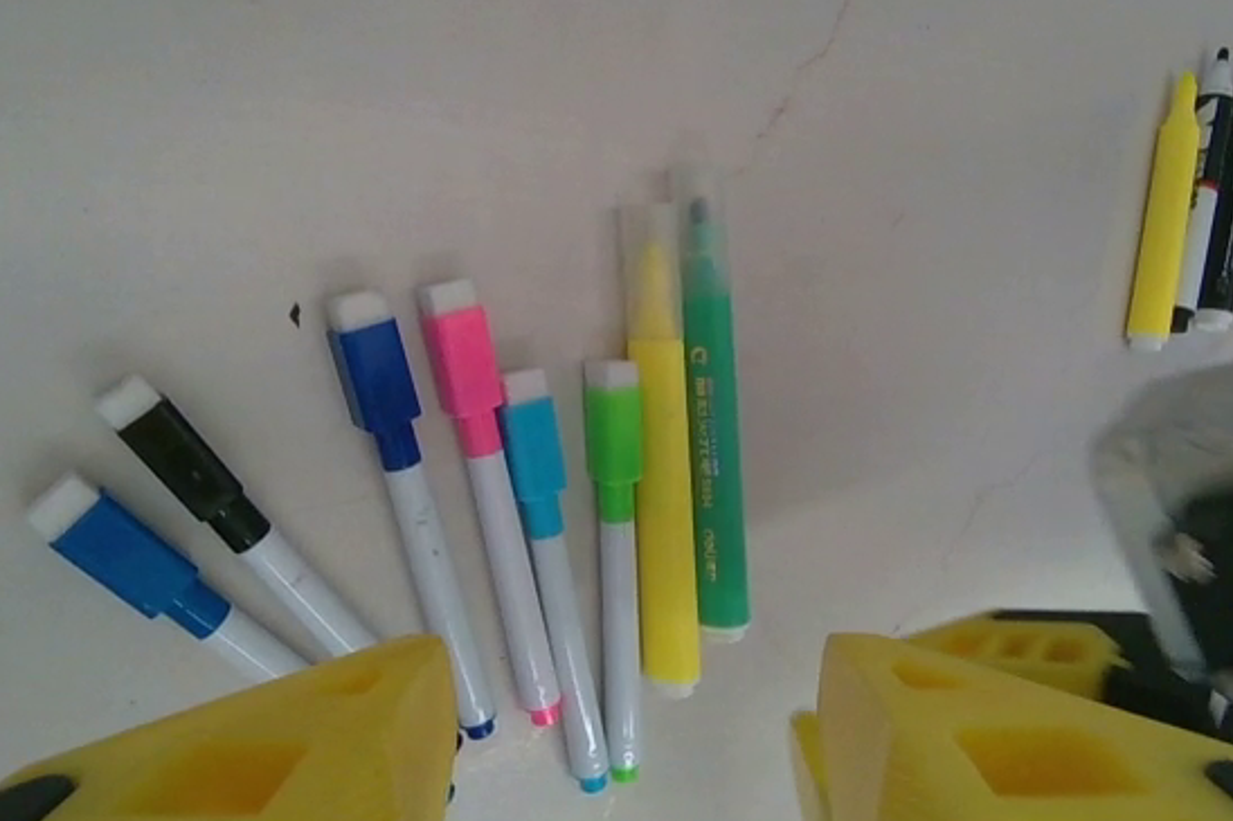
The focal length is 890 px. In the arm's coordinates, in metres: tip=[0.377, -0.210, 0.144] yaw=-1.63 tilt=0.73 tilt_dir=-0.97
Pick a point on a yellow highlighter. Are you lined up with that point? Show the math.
Yellow highlighter: at (660, 453)
Spot straight below the gripper: (318, 500)
Gap right in the picture ≈ 0.085 m
Gap up in the picture ≈ 0.004 m
Picture right, in the arm's axes = (cos(yaw), sin(yaw)) = (cos(-1.63), sin(-1.63)) = (-0.059, -0.998)
Picture up, in the arm's axes = (-sin(yaw), cos(yaw)) = (0.998, -0.059)
Move = gap right × picture right + gap up × picture up = 0.085 × (-0.059, -0.998) + 0.004 × (0.998, -0.059) = (-0.001, -0.085) m
Target = tip + move = (0.377, -0.210) + (-0.001, -0.085) = (0.376, -0.295) m
Distance to move = √((-0.001)² + (-0.085)²) = 0.085 m
Lined up (within 0.02 m)? 0.085 ≥ 0.02, so no
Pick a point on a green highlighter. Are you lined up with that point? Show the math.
Green highlighter: at (714, 430)
Spot straight below the gripper: (318, 500)
Gap right in the picture ≈ 0.103 m
Gap up in the picture ≈ 0.009 m
Picture right, in the arm's axes = (cos(yaw), sin(yaw)) = (cos(-1.63), sin(-1.63)) = (-0.059, -0.998)
Picture up, in the arm's axes = (-sin(yaw), cos(yaw)) = (0.998, -0.059)
Move = gap right × picture right + gap up × picture up = 0.103 × (-0.059, -0.998) + 0.009 × (0.998, -0.059) = (0.003, -0.103) m
Target = tip + move = (0.377, -0.210) + (0.003, -0.103) = (0.380, -0.313) m
Distance to move = √(0.003² + (-0.103)²) = 0.103 m
Lined up (within 0.02 m)? 0.103 ≥ 0.02, so no
